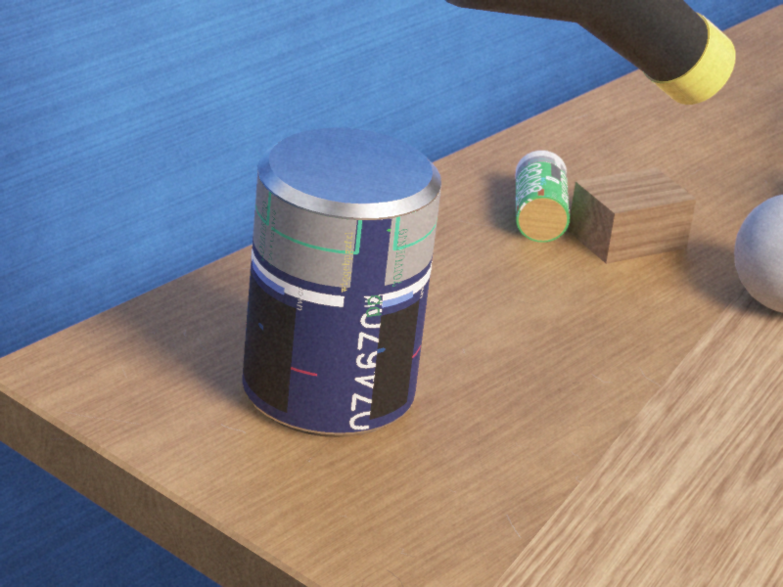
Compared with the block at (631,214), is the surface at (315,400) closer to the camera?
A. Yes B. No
A. Yes

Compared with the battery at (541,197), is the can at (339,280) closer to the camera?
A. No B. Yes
B. Yes

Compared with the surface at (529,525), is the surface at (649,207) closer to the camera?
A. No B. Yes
A. No

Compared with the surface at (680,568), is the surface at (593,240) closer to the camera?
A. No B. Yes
A. No

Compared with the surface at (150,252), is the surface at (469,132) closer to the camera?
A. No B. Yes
A. No

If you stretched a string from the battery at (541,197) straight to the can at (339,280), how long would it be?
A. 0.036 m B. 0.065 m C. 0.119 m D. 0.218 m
D. 0.218 m

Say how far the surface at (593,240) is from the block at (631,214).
0.025 m.

